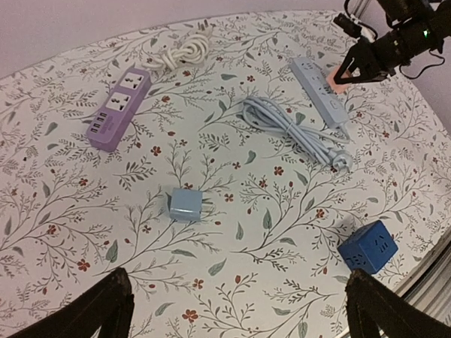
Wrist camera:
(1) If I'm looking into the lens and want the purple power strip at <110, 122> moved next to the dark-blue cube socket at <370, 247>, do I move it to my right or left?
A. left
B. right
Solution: A. left
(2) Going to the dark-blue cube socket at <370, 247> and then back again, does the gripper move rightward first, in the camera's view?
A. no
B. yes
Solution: B. yes
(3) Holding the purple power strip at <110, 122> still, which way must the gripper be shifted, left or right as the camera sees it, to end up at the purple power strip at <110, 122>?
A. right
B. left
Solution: B. left
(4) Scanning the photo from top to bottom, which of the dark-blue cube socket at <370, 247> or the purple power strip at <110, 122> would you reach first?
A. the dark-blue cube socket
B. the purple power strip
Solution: B. the purple power strip
